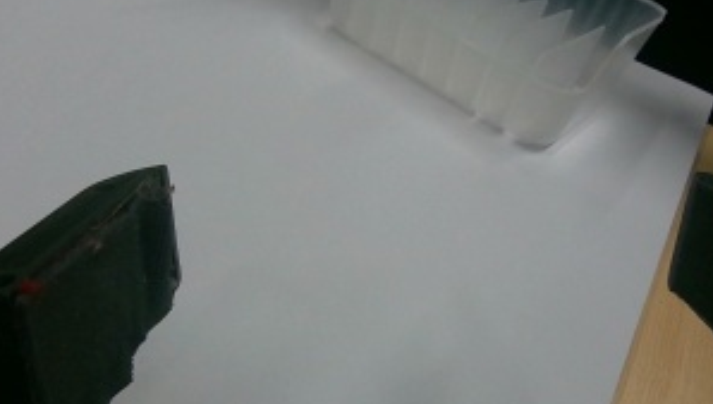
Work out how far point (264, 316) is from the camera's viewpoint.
21.5 centimetres.

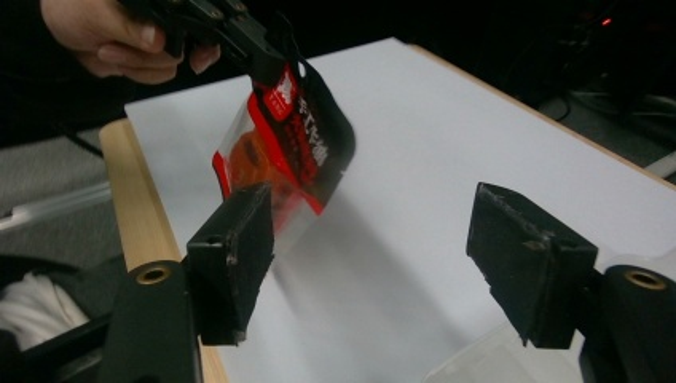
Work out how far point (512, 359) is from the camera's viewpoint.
26.2 centimetres.

